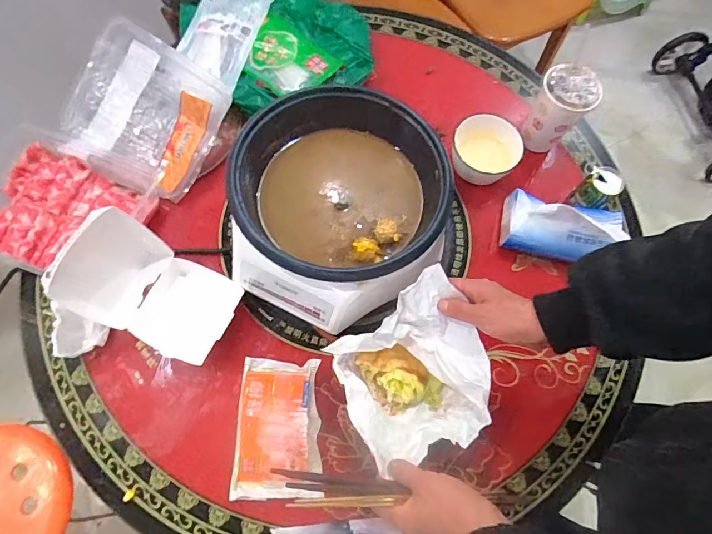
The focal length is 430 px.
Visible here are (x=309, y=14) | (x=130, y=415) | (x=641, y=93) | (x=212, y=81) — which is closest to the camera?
(x=130, y=415)

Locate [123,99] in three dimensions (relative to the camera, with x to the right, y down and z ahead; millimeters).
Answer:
(-348, -251, 646)

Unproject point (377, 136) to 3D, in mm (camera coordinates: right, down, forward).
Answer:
(32, -195, 648)

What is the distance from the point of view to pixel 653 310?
0.38m

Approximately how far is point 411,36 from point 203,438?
0.75 m

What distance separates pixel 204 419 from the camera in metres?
0.57

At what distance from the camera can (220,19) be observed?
692 millimetres

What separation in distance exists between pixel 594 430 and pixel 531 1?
3.514 ft

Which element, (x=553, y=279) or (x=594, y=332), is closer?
(x=594, y=332)

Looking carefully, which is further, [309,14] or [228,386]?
[309,14]

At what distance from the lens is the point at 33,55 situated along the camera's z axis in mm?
1131

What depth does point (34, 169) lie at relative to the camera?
634 millimetres

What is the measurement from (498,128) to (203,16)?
0.51 meters

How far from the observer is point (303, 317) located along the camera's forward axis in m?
0.58

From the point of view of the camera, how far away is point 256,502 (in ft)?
1.75

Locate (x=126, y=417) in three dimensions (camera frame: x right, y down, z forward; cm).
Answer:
(-29.7, 19.5, 56.0)

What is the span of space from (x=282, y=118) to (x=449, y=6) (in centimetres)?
83.3

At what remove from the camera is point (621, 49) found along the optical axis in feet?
4.98

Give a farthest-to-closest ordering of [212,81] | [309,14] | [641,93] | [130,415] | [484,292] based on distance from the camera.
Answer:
[641,93]
[309,14]
[212,81]
[130,415]
[484,292]

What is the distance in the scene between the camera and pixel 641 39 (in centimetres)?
150.4

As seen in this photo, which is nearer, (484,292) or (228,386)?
(484,292)

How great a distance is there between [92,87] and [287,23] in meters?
0.32

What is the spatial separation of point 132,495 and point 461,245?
557 millimetres
